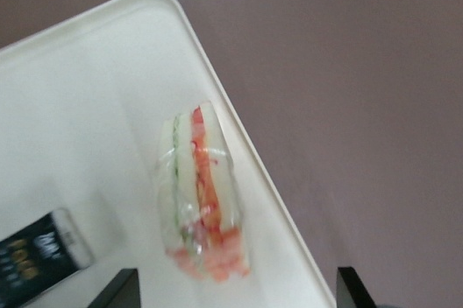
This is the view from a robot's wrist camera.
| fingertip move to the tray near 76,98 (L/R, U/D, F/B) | 16.0 cm to the left, 8.5 cm up and 16.2 cm forward |
